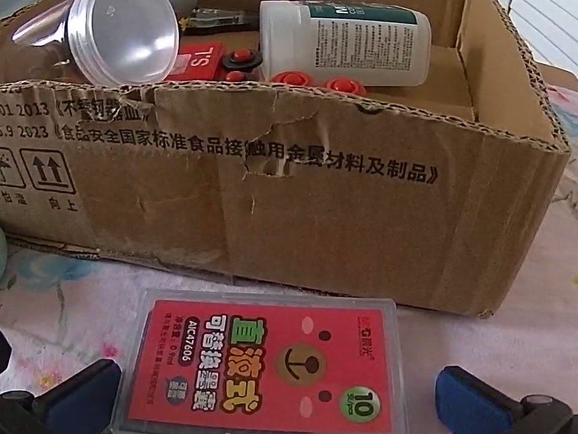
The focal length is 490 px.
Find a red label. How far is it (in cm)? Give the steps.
Location: (265, 377)
Endpoints: (137, 361), (387, 373)
Apparent size = sqrt((387 - 137)^2 + (373 - 361)^2) = 250 px
Real size: about 7.8 cm
Depth = focal length * real size / apparent size = 490 * 7.8 / 250 = 15.3 cm
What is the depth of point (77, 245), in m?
0.183
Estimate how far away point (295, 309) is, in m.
0.161
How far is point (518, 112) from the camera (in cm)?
15.5
